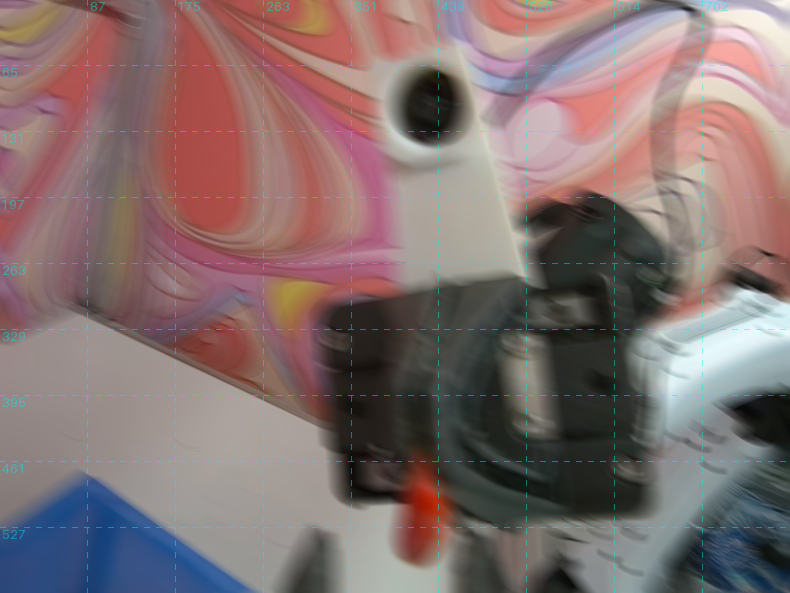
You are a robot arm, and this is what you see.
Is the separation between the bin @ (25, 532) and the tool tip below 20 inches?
Yes

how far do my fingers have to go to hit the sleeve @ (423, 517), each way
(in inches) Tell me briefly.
The fingertips need to go 0.2 inches to the right, 0.5 inches up and 0.0 inches back.

